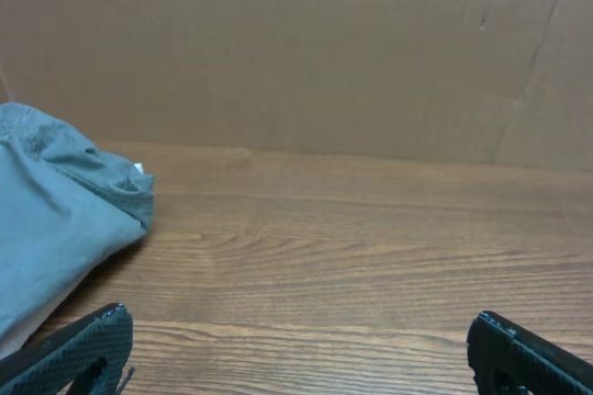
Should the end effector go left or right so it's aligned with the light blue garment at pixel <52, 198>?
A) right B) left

B)

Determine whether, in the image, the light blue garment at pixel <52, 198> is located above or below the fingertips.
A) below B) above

B)

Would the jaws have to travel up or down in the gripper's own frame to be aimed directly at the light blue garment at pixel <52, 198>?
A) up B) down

B)

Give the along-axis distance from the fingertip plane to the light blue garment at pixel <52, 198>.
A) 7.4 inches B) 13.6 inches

A)

